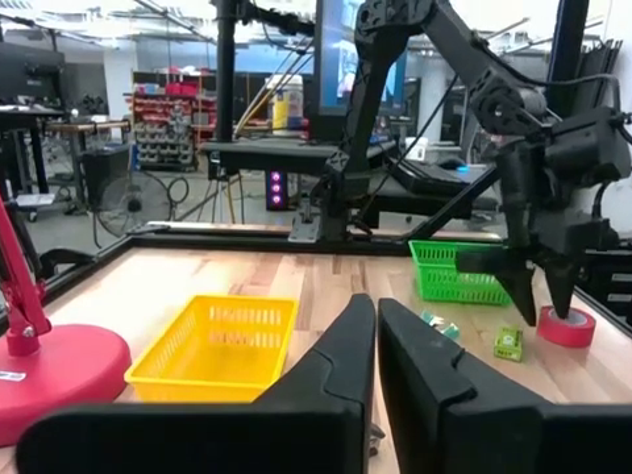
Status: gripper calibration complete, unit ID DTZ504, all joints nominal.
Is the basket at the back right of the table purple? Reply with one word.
No
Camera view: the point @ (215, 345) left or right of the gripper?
Left.
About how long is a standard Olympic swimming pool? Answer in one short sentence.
An Olympic swimming pool is 50 metres long.
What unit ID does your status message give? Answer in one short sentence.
The unit ID is DTZ504.
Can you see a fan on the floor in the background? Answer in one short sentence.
Yes, there is a fan standing in the background on the left.
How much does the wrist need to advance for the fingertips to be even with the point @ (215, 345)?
~28.8 cm.
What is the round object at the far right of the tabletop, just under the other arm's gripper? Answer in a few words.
A roll of red tape.
